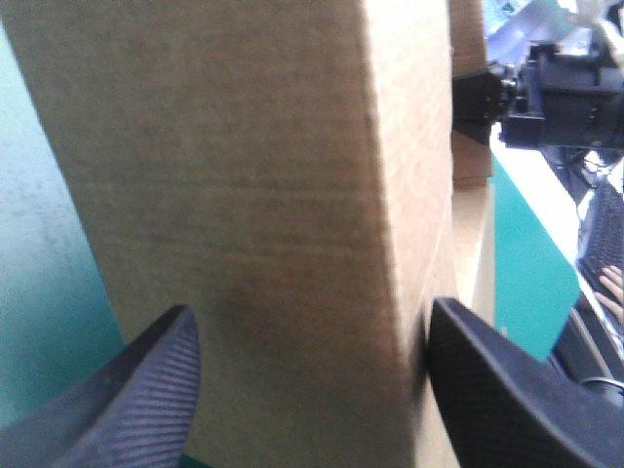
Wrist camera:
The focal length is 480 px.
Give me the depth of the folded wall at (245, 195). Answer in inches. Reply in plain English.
The depth of the folded wall at (245, 195) is 4.1 in.
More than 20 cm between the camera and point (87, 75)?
no
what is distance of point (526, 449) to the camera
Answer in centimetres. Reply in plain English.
In camera coordinates, point (526, 449) has a depth of 7.1 cm.
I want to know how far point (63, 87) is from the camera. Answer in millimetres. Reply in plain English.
The camera is separated from point (63, 87) by 117 mm.
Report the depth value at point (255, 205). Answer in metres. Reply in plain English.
From where the picture was taken, point (255, 205) is about 0.103 m away.
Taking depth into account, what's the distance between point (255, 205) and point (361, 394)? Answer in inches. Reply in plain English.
The estimated distance from point (361, 394) to point (255, 205) is 1.9 in.
